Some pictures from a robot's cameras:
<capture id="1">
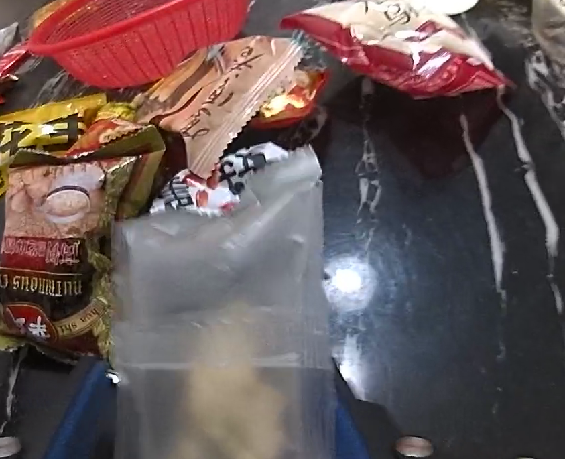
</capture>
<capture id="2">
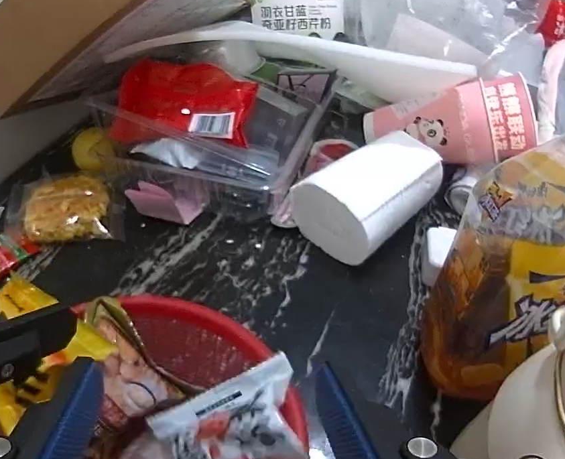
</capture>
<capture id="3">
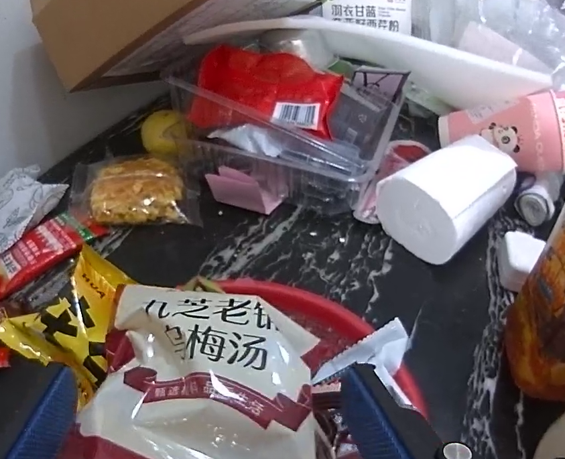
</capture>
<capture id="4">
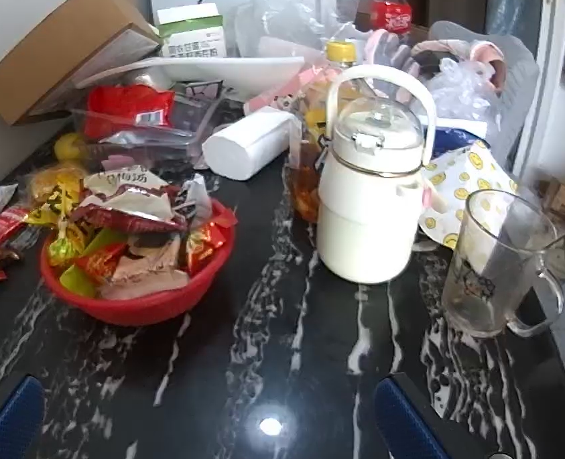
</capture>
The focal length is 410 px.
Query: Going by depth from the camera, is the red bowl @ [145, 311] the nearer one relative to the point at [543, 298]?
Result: Yes.
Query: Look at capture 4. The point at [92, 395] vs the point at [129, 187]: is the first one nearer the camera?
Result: Yes.
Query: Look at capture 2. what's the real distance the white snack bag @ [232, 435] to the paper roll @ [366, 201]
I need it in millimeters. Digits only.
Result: 201
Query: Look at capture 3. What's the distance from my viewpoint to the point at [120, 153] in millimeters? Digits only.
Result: 435
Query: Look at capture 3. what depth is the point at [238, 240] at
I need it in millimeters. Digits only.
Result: 333
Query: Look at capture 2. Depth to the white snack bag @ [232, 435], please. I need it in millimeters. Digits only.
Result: 156
